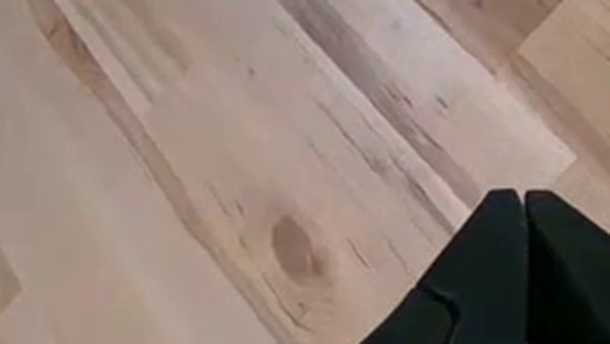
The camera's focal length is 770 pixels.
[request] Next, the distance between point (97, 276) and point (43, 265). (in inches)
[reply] Estimated: 1.3 in.
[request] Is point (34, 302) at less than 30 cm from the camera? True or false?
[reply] false
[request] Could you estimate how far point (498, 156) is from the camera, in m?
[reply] Depth: 0.297 m.
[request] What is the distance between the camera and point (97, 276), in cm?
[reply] I'd say 38.3 cm.
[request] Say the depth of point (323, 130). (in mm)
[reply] Approximately 339 mm.
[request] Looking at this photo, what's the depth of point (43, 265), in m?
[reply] Point (43, 265) sits about 0.401 m away.
